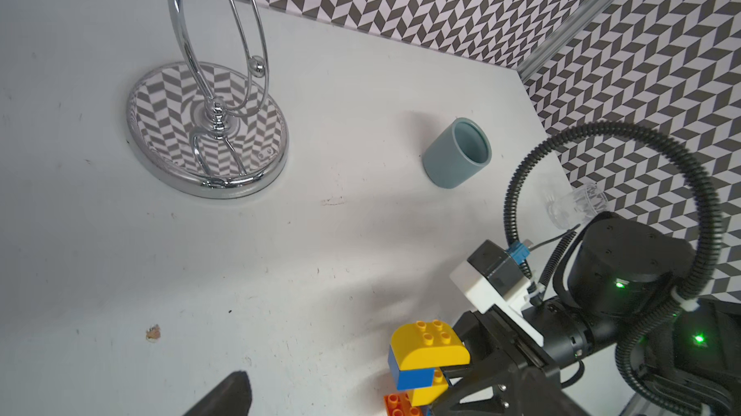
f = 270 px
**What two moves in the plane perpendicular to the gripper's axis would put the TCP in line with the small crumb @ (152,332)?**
177 millimeters left; 93 millimeters down

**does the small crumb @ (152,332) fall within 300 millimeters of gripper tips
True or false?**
True

